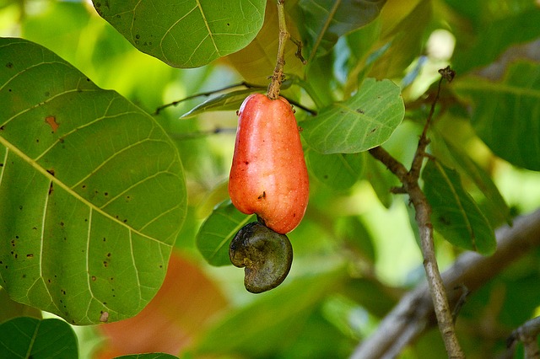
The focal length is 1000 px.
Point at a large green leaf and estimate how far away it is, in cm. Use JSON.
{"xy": [357, 120], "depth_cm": 55.0}
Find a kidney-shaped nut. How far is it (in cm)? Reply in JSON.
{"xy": [261, 256], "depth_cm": 50.7}
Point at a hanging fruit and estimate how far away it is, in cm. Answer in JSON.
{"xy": [269, 164], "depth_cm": 50.8}
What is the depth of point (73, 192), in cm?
56.8
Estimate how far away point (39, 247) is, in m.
0.565
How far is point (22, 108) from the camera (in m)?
0.559
